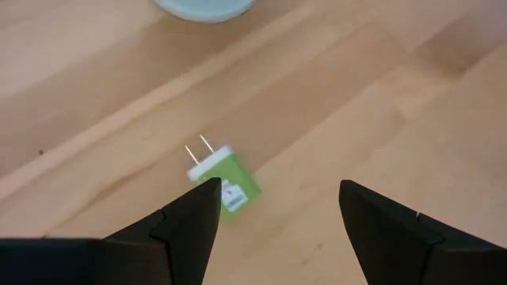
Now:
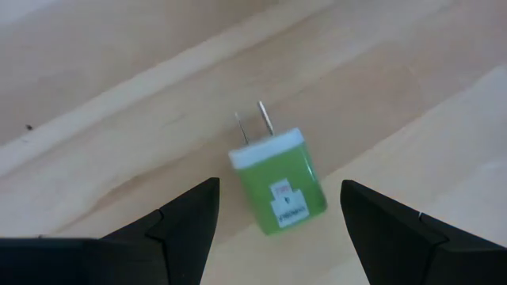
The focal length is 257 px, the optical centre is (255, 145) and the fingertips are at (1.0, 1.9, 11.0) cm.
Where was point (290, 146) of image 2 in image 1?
[224, 157]
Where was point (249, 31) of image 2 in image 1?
[194, 76]
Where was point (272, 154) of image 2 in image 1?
[214, 164]
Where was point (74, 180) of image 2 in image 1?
[72, 186]
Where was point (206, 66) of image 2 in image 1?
[166, 101]
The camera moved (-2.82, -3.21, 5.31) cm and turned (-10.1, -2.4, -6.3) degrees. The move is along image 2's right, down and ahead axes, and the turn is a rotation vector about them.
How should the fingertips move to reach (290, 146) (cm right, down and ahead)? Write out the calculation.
Match in image 1: (224, 157)
Lens distortion: small
With the camera's turn undone = (224, 157) rotated by (10.1, 2.4, 6.3) degrees = (236, 109)
Disparity in x = 236 - 290 = -54 px
Pixels from centre = 236 - 255 = -19 px
Depth = (focal length × move right - pixels from centre × move ahead) / disparity = (257 × (-2.82) - (-19) × 5.31) / (-54) = (-724.74 - (-100.89)) / (-54) = -623.85 / (-54) = 11.6 cm
Right of the camera = (x - centre x) × depth / focal length = (290 - 255) × 11.6 / 257 = 1.6 cm
Down from the camera = (y - centre y) × depth / focal length = (146 - 145) × 11.6 / 257 = 0.0 cm
From the fingertips = (right, down, depth) - fingertips = (1.6, 0.0, 11.6) - (1.0, 1.9, 11.0) = (0.6, -1.9, 0.6) cm
Between the fingers? maybe
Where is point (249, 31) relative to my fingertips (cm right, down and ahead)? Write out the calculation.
Match in image 1: (194, 76)
Lens distortion: small
With the camera's turn undone = (194, 76) rotated by (10.1, 2.4, 6.3) degrees = (212, 19)
Disparity in x = 212 - 249 = -37 px
Pixels from centre = 212 - 255 = -43 px
Depth = (focal length × move right - pixels from centre × move ahead) / disparity = (257 × (-2.82) - (-43) × 5.31) / (-37) = (-724.74 - (-228.33)) / (-37) = -496.41 / (-37) = 13.4 cm
Right of the camera = (x - centre x) × depth / focal length = (249 - 255) × 13.4 / 257 = -0.3 cm
Down from the camera = (y - centre y) × depth / focal length = (31 - 145) × 13.4 / 257 = -5.9 cm
From the fingertips = (right, down, depth) - fingertips = (-0.3, -5.9, 13.4) - (1.0, 1.9, 11.0) = (-1.3, -7.8, 2.4) cm
Between the fingers? no
